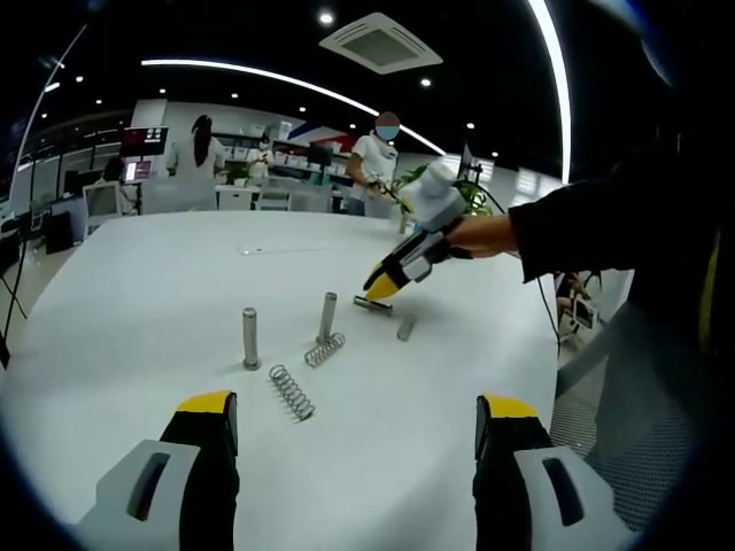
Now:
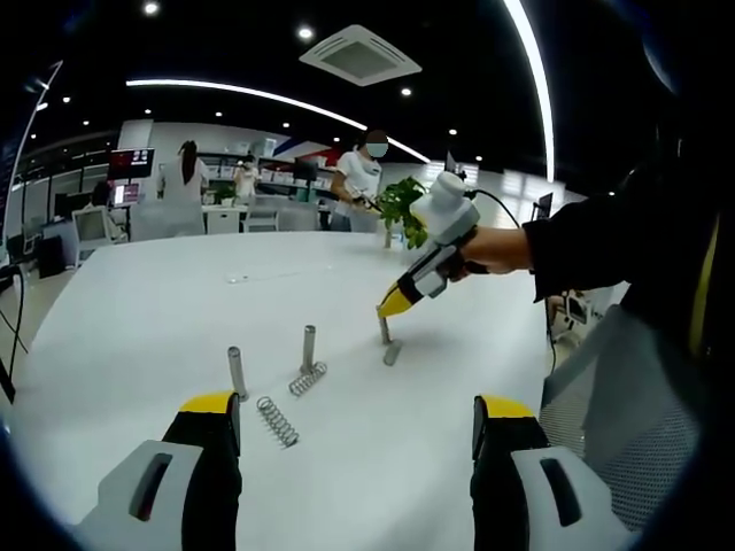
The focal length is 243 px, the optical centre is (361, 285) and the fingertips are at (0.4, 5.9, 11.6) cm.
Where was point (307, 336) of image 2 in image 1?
[327, 304]
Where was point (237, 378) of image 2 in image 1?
[250, 343]
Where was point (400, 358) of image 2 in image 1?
[413, 335]
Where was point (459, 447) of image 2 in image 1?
[465, 436]
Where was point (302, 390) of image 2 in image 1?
[318, 361]
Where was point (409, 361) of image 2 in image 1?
[422, 339]
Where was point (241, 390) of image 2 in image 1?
[253, 358]
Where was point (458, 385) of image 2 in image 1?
[469, 368]
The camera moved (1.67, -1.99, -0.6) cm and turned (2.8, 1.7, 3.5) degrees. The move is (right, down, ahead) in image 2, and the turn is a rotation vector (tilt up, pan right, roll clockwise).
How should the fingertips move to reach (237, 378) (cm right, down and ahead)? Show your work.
Same point in image 1: (250, 343)
Lens distortion: too large to triangulate
Depth: about 19.0 cm
Right of the camera: about -11.3 cm
Down from the camera: about 8.4 cm
From the fingertips = (right, down, depth) - fingertips = (-11.3, 8.4, 19.0) - (0.4, 5.9, 11.6) = (-11.7, 2.5, 7.4) cm
Would closing now pinch that exact spot? no
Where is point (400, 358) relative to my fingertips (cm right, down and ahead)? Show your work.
Same point in image 1: (413, 335)
Lens distortion: too large to triangulate
Depth: about 31.9 cm
Right of the camera: about 5.3 cm
Down from the camera: about 9.9 cm
From the fingertips = (right, down, depth) - fingertips = (5.3, 9.9, 31.9) - (0.4, 5.9, 11.6) = (4.9, 4.0, 20.3) cm
Would closing now pinch that exact spot? no
